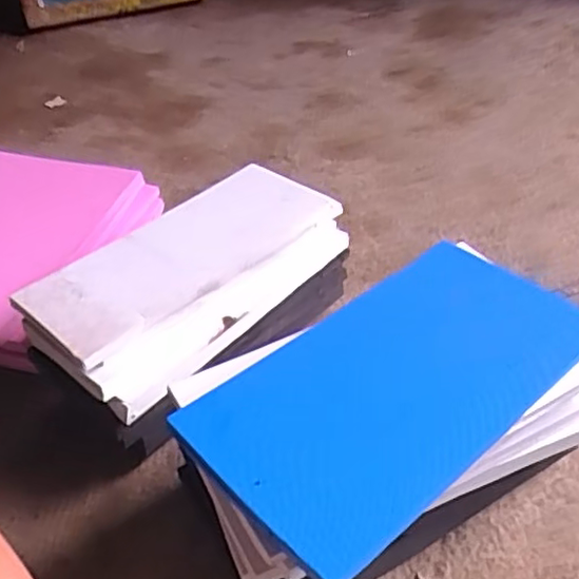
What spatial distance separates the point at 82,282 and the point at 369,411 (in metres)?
0.28

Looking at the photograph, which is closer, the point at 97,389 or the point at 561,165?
the point at 97,389

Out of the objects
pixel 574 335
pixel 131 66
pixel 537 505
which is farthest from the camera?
pixel 131 66

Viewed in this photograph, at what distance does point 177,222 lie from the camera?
2.133 ft

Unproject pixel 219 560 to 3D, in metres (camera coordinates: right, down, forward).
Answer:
(-0.054, 0.208, 0.521)

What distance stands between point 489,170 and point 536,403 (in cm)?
54.3

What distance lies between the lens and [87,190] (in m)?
0.79

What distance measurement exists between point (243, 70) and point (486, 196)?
20.52 inches

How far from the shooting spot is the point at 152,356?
21.65 inches

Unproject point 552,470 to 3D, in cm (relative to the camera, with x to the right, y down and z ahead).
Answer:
(22.0, 15.2, 56.9)

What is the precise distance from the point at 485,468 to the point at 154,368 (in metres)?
0.27

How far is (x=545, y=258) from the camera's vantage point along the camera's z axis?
78.9 centimetres

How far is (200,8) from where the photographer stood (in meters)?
1.43

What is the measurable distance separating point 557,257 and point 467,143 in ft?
0.85

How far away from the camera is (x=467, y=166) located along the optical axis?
3.061 ft

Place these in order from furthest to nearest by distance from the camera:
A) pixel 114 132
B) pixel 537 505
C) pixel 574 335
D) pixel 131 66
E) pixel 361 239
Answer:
pixel 131 66, pixel 114 132, pixel 361 239, pixel 537 505, pixel 574 335

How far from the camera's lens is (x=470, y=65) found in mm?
1190

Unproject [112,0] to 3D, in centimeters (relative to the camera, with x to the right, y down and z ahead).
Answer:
(-36.1, -59.0, 136.8)

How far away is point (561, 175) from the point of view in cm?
91.6

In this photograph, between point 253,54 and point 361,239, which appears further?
point 253,54

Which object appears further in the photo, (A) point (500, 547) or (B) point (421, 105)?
(B) point (421, 105)

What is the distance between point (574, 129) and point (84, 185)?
71.0 centimetres

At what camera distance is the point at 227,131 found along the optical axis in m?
1.02
